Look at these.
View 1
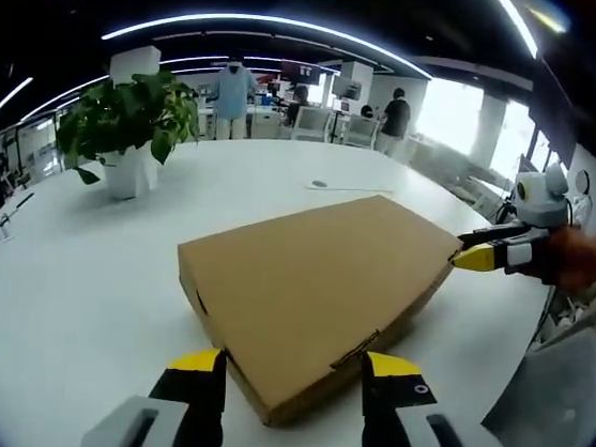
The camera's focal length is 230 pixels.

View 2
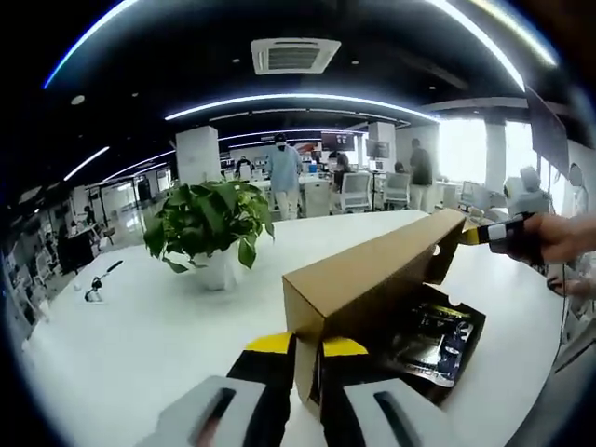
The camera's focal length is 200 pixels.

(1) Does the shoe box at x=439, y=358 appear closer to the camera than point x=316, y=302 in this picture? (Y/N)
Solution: N
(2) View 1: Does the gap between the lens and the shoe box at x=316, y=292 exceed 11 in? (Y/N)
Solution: N
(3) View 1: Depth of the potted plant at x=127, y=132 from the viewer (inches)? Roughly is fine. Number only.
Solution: 12
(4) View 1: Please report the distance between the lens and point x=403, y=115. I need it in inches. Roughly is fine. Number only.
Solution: 114
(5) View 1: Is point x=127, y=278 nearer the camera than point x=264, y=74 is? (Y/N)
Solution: Y
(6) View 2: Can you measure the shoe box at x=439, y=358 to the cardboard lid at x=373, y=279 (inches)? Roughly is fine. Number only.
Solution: 9
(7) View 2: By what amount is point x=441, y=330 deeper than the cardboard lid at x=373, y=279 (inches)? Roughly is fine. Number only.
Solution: 6
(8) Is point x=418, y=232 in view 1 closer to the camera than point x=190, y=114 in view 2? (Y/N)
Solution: Y
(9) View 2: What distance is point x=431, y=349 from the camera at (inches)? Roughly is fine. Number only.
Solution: 9
